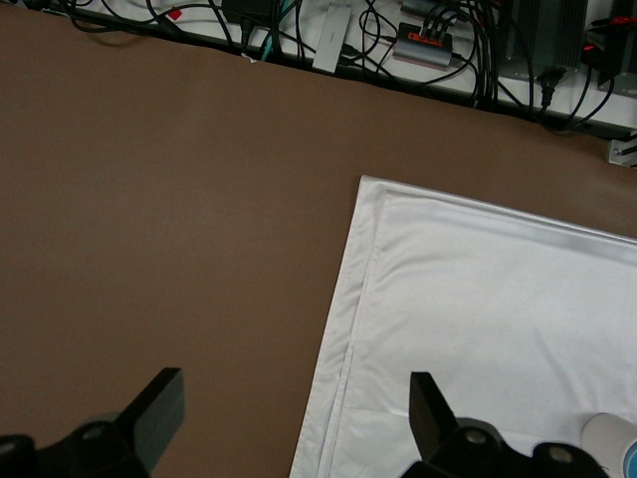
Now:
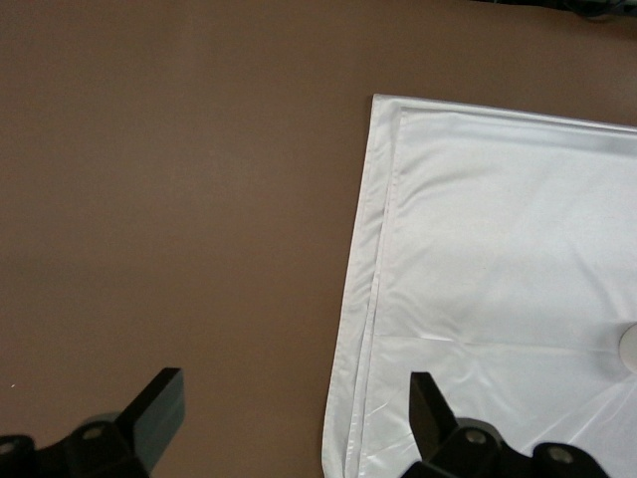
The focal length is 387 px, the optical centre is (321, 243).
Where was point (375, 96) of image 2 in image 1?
[363, 177]
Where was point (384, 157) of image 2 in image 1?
[367, 234]
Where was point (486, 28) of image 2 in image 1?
[465, 129]
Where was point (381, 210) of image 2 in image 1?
[360, 283]
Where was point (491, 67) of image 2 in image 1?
[468, 162]
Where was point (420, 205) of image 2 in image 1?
[397, 282]
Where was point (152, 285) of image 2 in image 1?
[126, 336]
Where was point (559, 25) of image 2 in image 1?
[528, 134]
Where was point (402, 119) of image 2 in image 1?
[386, 201]
